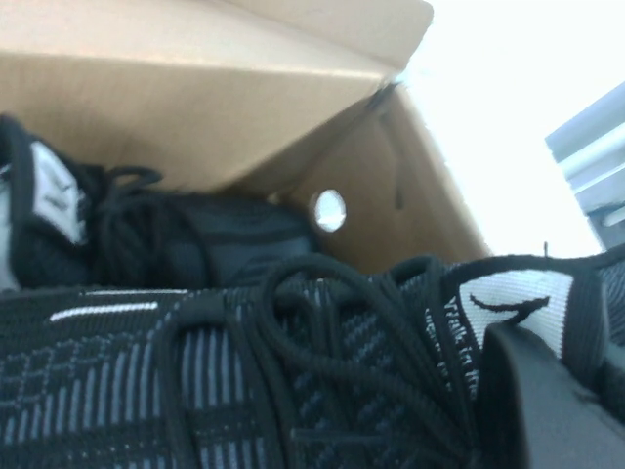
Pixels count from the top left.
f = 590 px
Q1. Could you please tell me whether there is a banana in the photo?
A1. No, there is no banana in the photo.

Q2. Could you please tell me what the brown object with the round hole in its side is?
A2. A cardboard box.

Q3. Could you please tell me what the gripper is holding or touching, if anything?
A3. The gripper is touching a black shoe at its tongue.

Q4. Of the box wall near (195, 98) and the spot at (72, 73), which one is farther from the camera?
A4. The box wall near (195, 98)

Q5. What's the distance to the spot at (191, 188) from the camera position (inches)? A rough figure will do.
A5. 13in

